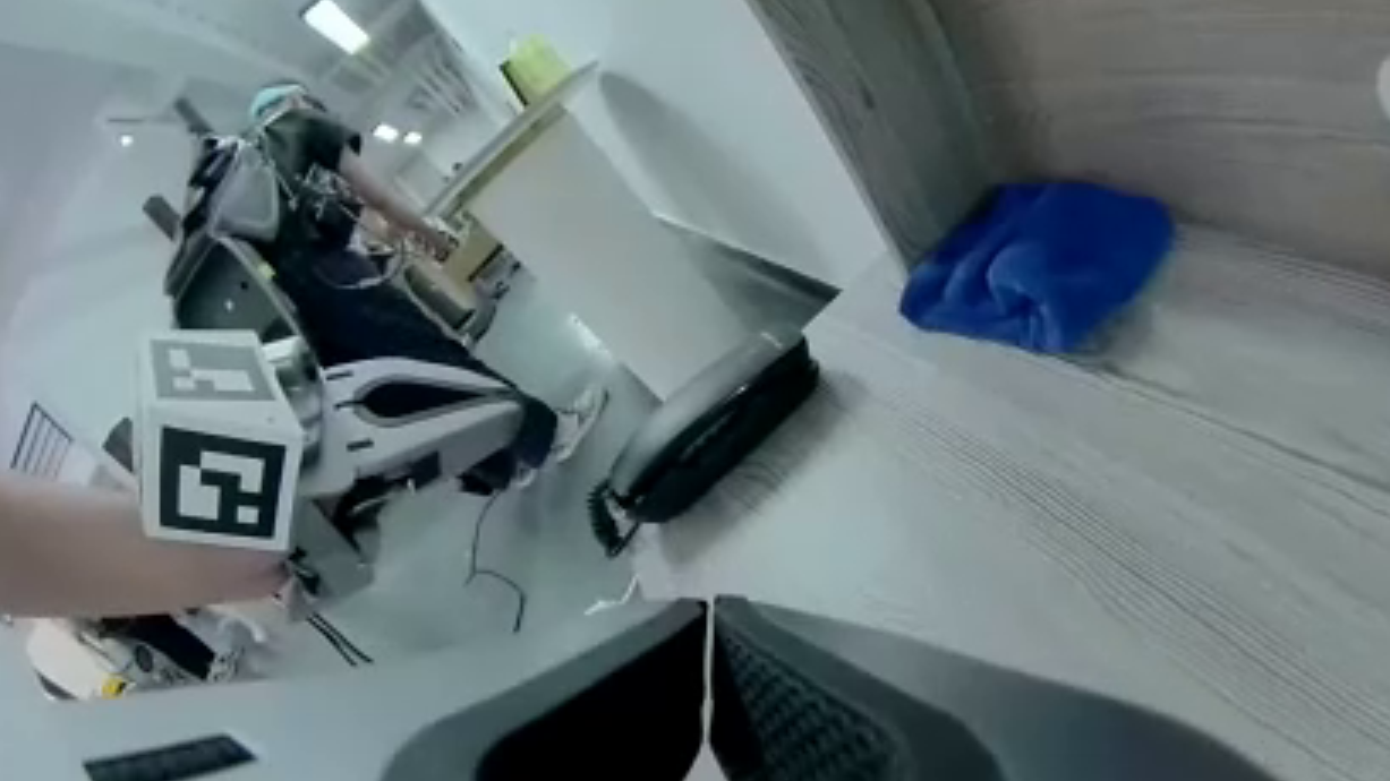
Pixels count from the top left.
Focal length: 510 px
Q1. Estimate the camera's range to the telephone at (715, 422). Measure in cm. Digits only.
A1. 37.4

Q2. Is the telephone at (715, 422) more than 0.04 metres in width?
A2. Yes.

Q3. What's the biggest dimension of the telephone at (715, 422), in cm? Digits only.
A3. 18.9

